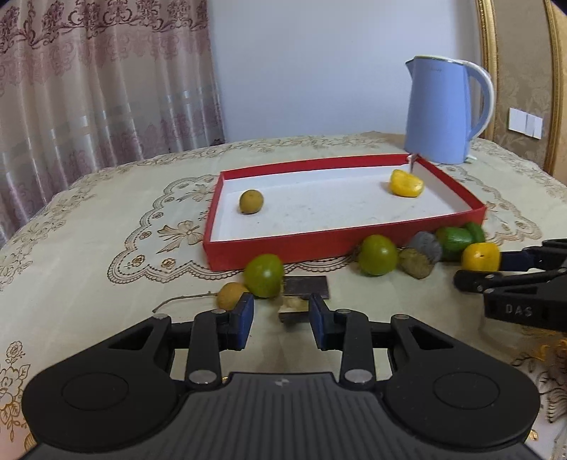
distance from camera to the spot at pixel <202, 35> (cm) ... 102.8
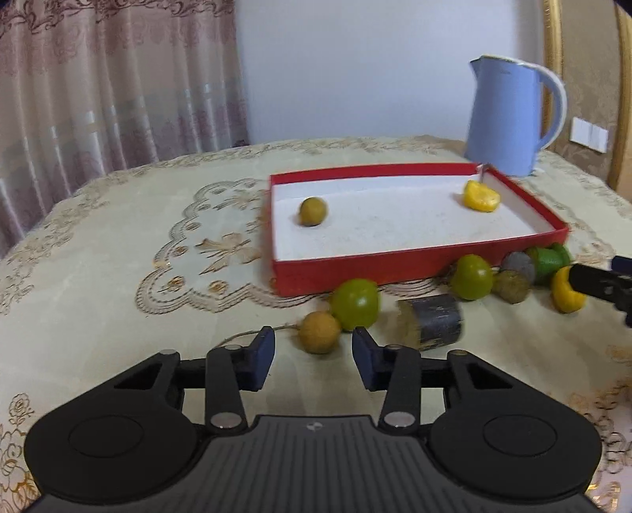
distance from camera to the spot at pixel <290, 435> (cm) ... 5.6
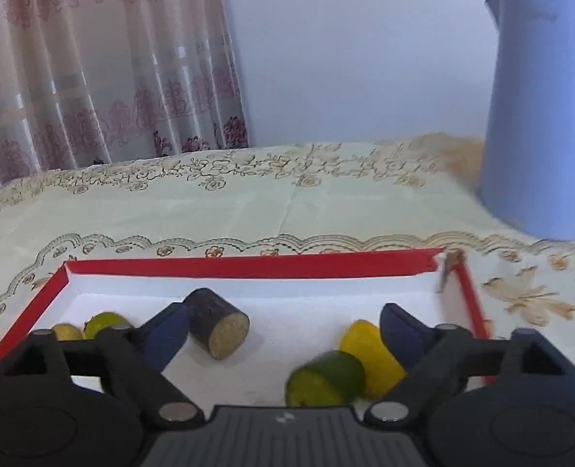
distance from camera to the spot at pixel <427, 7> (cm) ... 80.7
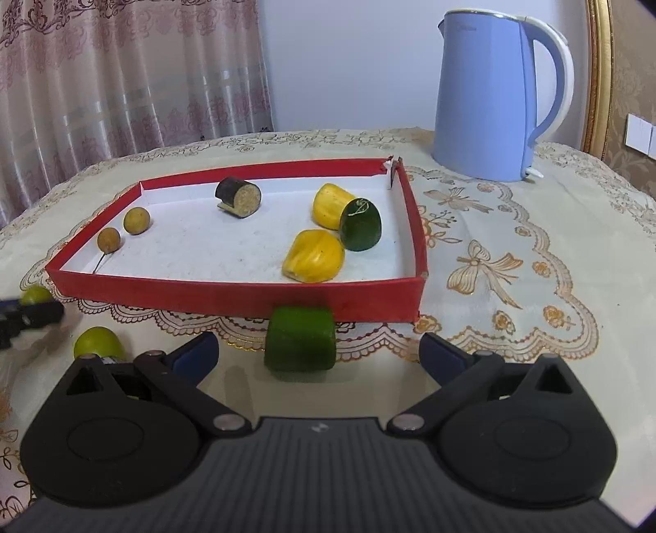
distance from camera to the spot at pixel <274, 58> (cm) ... 110.9
